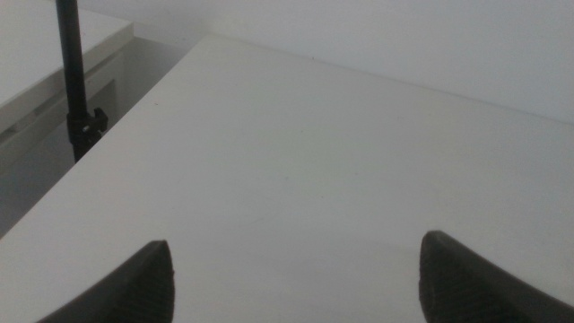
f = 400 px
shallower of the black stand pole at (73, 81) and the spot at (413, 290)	spot at (413, 290)
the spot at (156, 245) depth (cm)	10.9
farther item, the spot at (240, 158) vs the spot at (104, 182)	spot at (240, 158)
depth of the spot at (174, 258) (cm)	28.0
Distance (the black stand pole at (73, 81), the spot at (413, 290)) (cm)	34.2
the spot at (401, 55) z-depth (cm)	60.4
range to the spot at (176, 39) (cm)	63.0
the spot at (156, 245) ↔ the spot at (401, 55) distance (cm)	56.4
